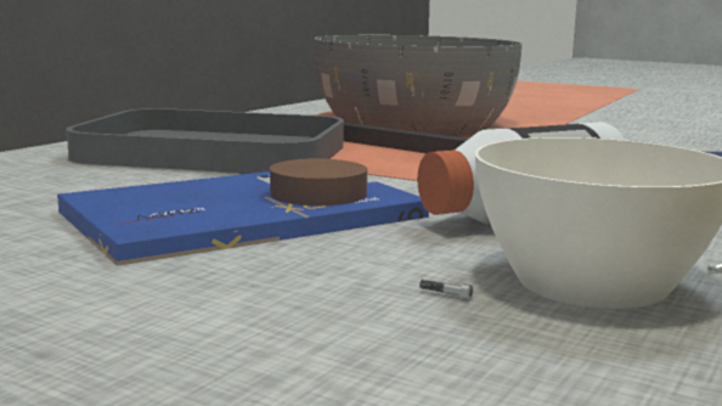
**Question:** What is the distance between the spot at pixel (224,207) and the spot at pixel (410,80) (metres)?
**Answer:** 0.273

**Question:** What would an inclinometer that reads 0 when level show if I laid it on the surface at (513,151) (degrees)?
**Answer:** 83

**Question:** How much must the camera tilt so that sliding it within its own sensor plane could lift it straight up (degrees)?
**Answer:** 14

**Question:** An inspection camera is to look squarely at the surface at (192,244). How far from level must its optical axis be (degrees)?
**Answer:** 0

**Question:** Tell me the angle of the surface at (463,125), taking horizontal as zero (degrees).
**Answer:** 53

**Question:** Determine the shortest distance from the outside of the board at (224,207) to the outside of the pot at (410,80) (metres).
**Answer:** 0.156

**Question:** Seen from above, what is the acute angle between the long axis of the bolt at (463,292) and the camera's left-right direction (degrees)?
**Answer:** 28

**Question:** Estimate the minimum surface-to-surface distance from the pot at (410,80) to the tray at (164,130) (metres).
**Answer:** 0.040

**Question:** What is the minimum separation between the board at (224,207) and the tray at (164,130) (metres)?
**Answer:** 0.022

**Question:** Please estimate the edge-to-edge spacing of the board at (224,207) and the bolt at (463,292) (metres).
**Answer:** 0.086

